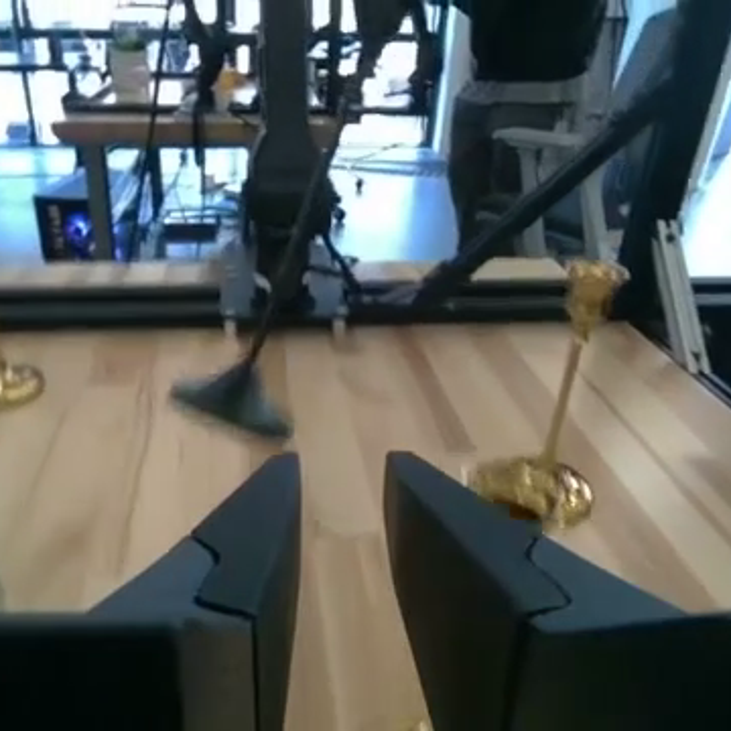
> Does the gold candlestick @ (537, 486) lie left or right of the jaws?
right
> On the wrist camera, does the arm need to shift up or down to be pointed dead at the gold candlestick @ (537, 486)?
down
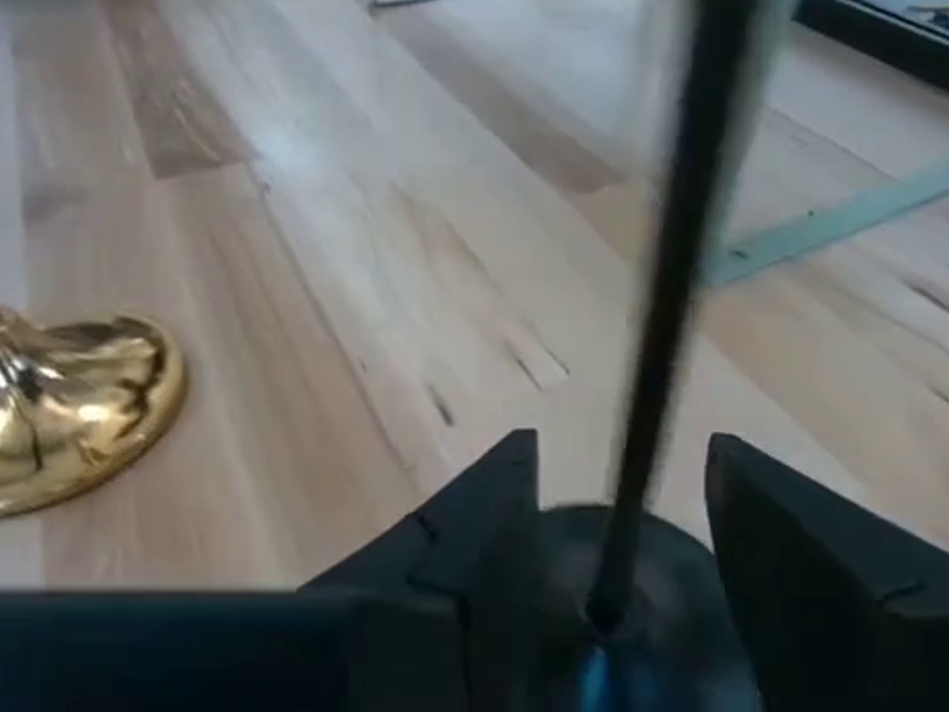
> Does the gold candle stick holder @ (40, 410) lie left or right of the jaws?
left
